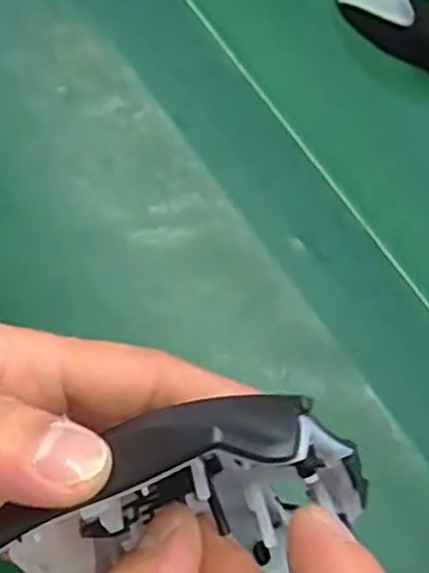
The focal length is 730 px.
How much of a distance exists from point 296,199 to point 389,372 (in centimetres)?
9.9

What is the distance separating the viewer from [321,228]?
0.387 m

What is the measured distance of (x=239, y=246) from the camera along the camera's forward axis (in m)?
0.376

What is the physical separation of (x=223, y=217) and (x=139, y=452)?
0.736 feet

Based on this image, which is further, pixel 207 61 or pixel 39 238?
pixel 207 61

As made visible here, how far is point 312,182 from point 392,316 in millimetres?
81

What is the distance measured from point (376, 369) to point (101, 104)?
0.652 feet

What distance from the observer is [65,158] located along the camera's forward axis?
384 mm

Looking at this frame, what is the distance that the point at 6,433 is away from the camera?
0.164 m

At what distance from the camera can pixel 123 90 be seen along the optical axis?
0.399 m

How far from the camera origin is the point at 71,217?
37.4 cm

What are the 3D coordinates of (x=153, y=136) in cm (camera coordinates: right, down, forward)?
(-3.3, -7.9, 39.2)

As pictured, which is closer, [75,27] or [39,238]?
[39,238]

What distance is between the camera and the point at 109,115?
393 mm

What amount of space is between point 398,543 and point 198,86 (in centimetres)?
25.1

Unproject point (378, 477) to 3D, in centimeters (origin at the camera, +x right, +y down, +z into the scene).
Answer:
(7.4, 8.8, 34.0)

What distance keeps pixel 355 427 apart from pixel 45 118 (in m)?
0.225

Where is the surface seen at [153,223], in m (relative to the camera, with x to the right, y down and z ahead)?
(-0.032, -0.032, 0.377)

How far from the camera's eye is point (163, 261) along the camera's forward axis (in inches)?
14.61

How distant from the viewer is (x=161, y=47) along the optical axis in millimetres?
411
